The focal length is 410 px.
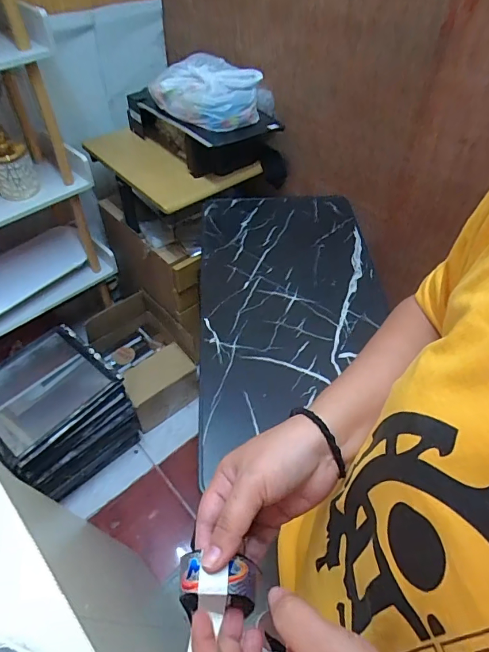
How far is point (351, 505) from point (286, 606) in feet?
0.253

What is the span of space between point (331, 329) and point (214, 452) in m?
0.335

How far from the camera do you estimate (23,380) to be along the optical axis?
4.311 feet

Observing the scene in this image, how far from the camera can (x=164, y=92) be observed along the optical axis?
1.097 m

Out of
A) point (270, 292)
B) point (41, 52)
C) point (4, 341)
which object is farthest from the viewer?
point (4, 341)

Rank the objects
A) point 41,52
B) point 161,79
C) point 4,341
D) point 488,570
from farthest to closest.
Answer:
point 4,341 > point 161,79 > point 41,52 > point 488,570

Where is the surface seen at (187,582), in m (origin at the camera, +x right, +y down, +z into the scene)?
(-0.037, 0.168, 0.270)

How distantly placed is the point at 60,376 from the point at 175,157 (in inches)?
31.59

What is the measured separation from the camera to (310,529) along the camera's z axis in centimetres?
34.6

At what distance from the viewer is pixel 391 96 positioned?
1.011 m

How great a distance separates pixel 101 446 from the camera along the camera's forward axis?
47.74 inches

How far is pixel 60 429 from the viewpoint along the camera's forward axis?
1.113 metres

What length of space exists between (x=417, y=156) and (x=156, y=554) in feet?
4.058

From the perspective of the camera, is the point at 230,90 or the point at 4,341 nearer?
the point at 230,90

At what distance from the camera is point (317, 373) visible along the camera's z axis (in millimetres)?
758

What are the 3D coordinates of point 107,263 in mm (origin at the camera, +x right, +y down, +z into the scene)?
(-433, -198, 1312)

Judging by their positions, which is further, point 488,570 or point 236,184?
point 236,184

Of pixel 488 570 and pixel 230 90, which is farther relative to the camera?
pixel 230 90

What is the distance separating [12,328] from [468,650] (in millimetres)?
1324

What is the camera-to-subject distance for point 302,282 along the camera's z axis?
0.913 metres

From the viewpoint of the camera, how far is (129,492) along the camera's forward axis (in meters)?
1.279

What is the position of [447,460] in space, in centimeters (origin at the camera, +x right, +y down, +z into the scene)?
(10.0, 6.6, 20.4)

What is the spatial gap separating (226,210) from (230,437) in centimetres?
63.2
